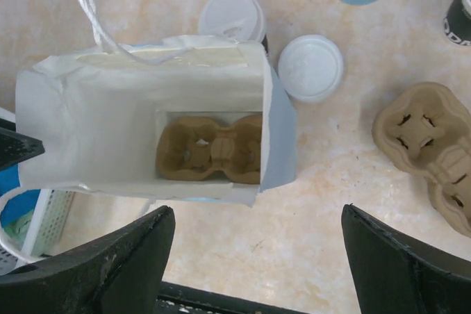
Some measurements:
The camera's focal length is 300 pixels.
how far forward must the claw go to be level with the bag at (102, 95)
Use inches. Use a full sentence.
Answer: Projected onto the approach axis, the distance from the fingertips to the bag at (102, 95) comes to 7.5 inches.
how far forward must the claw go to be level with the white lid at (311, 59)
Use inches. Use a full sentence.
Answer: Projected onto the approach axis, the distance from the fingertips to the white lid at (311, 59) comes to 12.7 inches.
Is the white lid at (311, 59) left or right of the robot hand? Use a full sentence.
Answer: With the gripper as reference, the white lid at (311, 59) sits to the right.
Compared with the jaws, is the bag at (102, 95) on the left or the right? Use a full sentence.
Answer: For alignment with the bag at (102, 95), the direction of travel is left.
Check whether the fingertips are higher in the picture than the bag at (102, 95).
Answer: No.
